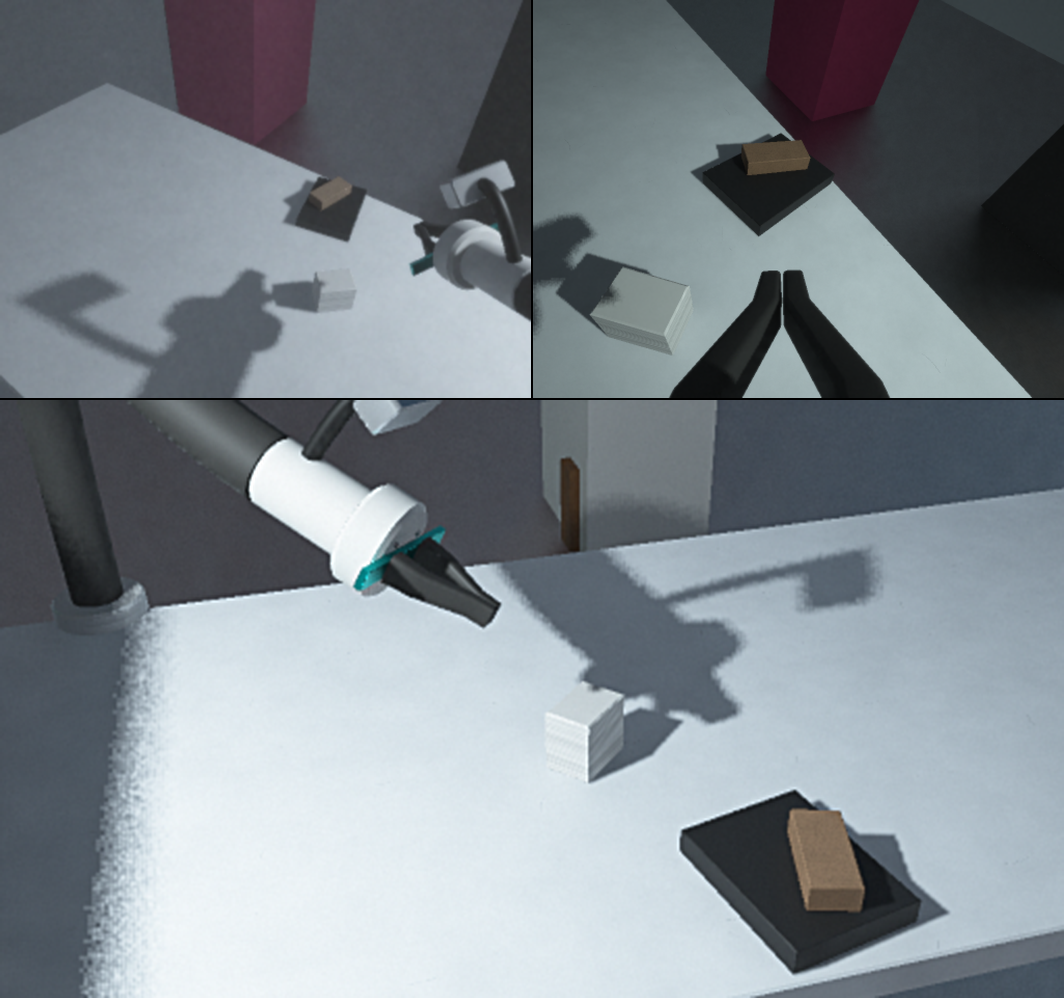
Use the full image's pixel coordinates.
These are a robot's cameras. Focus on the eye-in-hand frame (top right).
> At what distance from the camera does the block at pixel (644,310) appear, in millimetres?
I'd estimate 224 mm.
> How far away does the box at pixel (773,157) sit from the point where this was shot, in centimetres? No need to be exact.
Maybe 37 cm.
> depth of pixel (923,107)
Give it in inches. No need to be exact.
Approximately 85 in.
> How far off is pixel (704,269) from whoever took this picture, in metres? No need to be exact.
Roughly 0.31 m from the viewpoint.
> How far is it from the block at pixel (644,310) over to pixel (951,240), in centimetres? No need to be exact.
Estimated: 144 cm.
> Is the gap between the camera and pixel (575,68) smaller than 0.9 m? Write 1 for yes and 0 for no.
1
